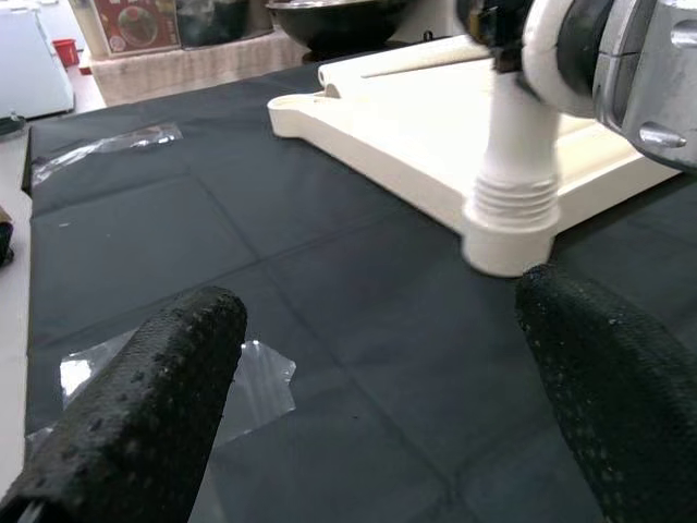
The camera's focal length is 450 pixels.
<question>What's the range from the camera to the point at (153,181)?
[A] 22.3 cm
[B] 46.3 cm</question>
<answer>[B] 46.3 cm</answer>
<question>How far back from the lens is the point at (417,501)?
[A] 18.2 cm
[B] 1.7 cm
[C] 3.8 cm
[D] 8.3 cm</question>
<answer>[A] 18.2 cm</answer>
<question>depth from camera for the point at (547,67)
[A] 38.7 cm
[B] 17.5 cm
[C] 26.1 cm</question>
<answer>[B] 17.5 cm</answer>
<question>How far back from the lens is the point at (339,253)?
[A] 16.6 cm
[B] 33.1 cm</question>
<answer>[B] 33.1 cm</answer>
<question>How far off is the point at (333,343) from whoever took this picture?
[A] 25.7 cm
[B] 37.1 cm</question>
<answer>[A] 25.7 cm</answer>
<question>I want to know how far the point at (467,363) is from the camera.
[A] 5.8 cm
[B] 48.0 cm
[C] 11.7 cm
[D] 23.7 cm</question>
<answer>[D] 23.7 cm</answer>
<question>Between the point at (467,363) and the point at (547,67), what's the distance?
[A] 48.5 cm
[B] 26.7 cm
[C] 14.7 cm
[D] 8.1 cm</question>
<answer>[C] 14.7 cm</answer>
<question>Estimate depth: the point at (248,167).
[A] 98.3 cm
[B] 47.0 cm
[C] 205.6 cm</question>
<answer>[B] 47.0 cm</answer>
